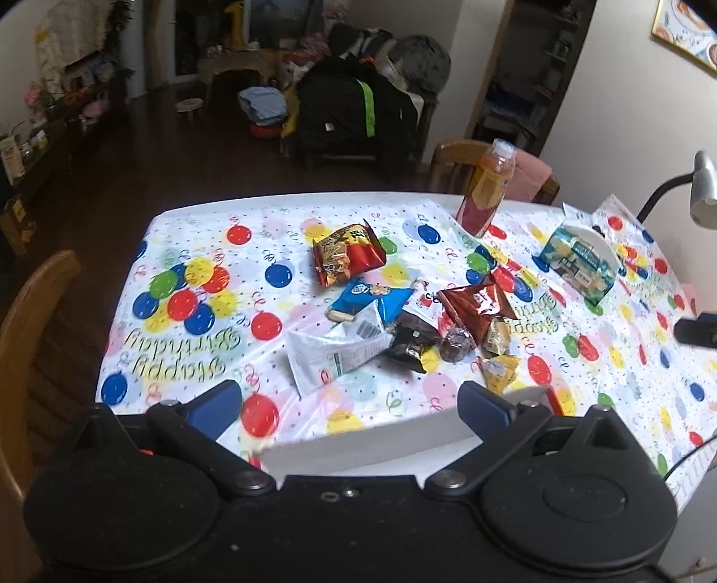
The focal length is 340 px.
Determine the 3D coordinates of the juice bottle in the camera frame, defined as x right, y down, z forward, and express them in meters.
0.243, -0.236, 0.489
